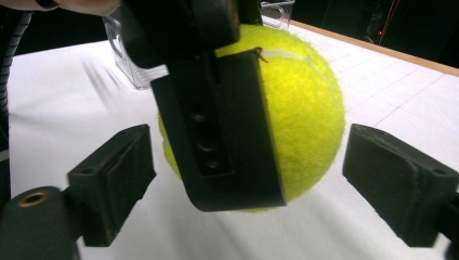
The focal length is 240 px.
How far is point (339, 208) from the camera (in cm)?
15.8
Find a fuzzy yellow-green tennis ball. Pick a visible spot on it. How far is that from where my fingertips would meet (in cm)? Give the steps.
Where the fingertips would meet: pixel (247, 143), depth ≈ 11.2 cm
Fuzzy yellow-green tennis ball: pixel (301, 88), depth ≈ 5.2 cm
Ahead = object depth - fingertip depth = 5.2 - 11.2 = -6.0 cm
Right of the fingertips ≈ 0.7 cm
Down from the fingertips ≈ -1.6 cm
Straight-line distance = √(ahead² + right² + down²) = √((-6.0)² + 0.7² + (-1.6)²) = 6.2 cm
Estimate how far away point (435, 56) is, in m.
1.283
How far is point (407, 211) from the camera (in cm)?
7.7
